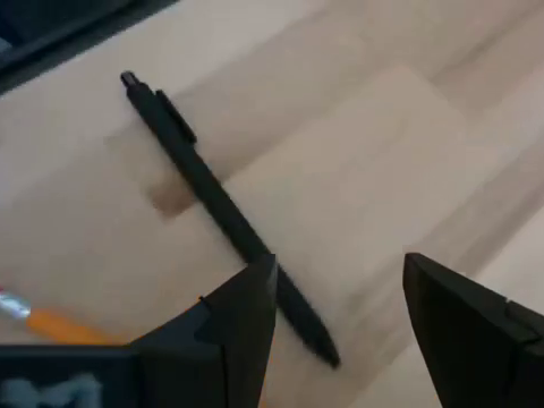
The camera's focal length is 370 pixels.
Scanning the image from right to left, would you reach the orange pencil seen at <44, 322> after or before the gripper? after
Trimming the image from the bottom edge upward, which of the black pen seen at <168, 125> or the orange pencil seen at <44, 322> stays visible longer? the black pen
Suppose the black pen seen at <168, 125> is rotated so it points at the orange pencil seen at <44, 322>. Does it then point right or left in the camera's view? left
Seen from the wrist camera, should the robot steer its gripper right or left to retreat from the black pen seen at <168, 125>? right
